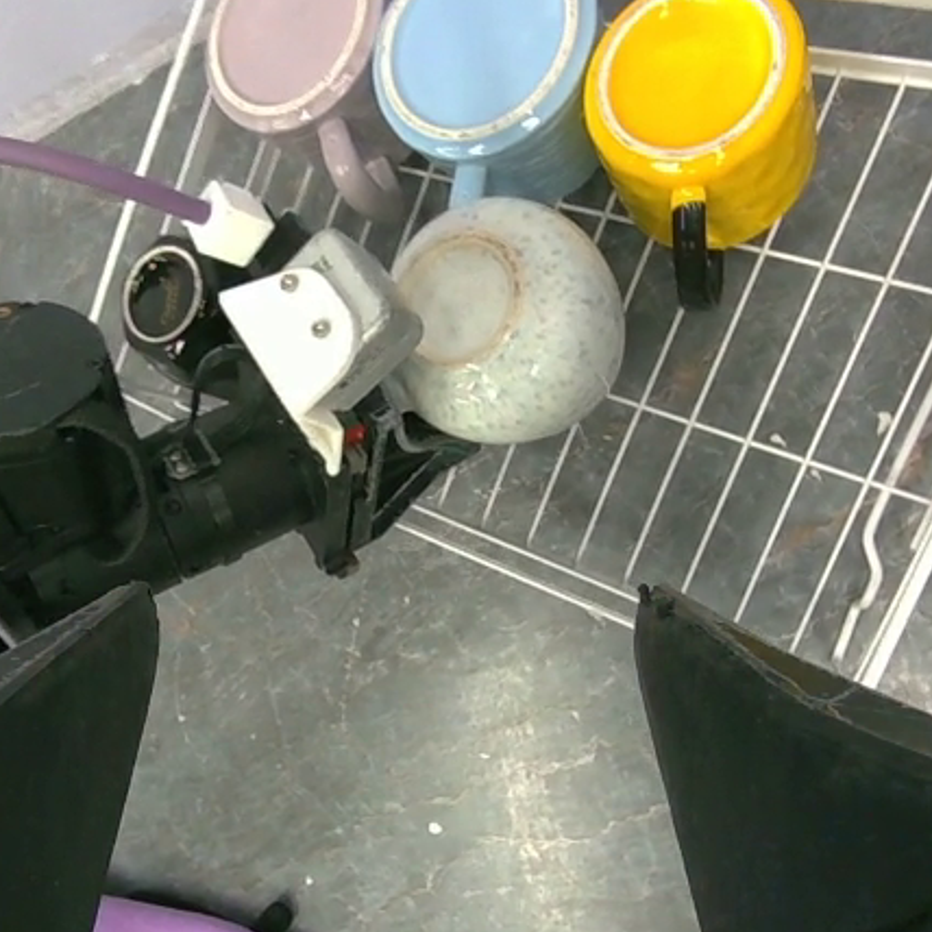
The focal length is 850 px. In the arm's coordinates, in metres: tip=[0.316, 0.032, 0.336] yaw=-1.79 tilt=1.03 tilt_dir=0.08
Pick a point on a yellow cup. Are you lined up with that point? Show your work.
Yellow cup: pixel (700, 92)
Going straight down, the gripper lands at: (675, 591)
Error right in the picture ≈ 0.034 m
Error up in the picture ≈ 0.190 m
Picture right, in the arm's axes = (cos(yaw), sin(yaw)) = (cos(-1.79), sin(-1.79)) = (-0.217, -0.976)
Picture up, in the arm's axes = (-sin(yaw), cos(yaw)) = (0.976, -0.217)
Move = error right × picture right + error up × picture up = 0.034 × (-0.217, -0.976) + 0.190 × (0.976, -0.217) = (0.178, -0.074) m
Target = tip + move = (0.316, 0.032) + (0.178, -0.074) = (0.494, -0.042) m
Distance to move = √(0.178² + (-0.074)²) = 0.193 m
Lined up (within 0.02 m)? 0.193 ≥ 0.02, so no
